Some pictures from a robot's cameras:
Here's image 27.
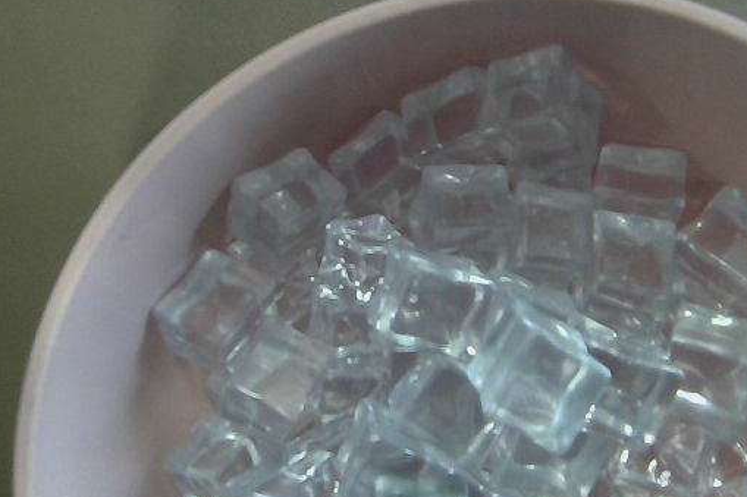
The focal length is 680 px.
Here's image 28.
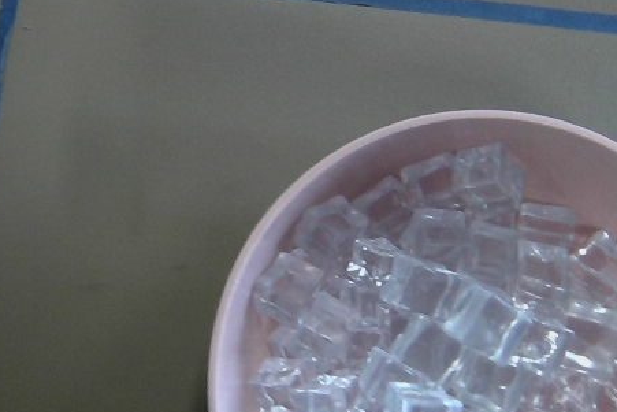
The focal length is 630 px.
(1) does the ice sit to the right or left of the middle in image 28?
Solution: right
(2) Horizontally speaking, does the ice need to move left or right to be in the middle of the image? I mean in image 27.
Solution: left
